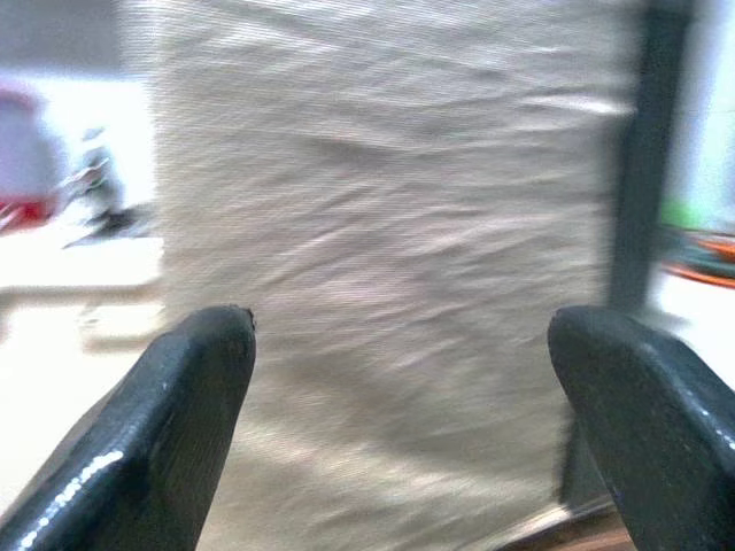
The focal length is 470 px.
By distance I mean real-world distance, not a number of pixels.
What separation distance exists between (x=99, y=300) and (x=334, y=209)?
0.701 m

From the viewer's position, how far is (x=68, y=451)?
0.057m

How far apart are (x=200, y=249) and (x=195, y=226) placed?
12 mm

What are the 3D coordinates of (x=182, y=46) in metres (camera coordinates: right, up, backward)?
(-0.088, 0.106, -0.213)

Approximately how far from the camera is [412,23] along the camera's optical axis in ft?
0.824

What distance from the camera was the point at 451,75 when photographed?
0.267 meters

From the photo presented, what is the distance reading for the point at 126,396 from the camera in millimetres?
62

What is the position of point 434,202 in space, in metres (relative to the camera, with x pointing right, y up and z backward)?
(0.037, 0.044, -0.278)

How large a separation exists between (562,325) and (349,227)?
175 millimetres

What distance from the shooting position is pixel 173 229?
231 mm

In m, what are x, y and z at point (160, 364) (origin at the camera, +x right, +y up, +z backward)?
(-0.031, -0.013, -0.068)

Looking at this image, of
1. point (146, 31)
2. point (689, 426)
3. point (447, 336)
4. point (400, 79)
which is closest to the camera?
point (689, 426)

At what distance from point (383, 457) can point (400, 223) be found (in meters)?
0.152

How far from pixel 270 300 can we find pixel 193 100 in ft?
0.347

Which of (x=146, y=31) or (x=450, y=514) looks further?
(x=450, y=514)

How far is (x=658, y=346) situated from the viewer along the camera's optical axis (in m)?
0.071

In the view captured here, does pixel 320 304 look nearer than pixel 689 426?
No

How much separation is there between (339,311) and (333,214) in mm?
55

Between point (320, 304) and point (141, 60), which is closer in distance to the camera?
point (141, 60)

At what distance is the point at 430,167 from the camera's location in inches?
10.72

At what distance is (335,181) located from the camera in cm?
25.2

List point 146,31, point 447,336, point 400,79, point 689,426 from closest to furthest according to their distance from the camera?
point 689,426 → point 146,31 → point 400,79 → point 447,336

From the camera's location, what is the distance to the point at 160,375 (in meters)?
0.066
